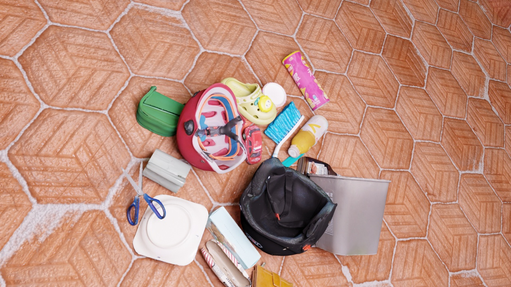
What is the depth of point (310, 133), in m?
1.168
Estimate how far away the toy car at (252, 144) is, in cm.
109.5
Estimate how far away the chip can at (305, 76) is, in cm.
128.6
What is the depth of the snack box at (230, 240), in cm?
98.0
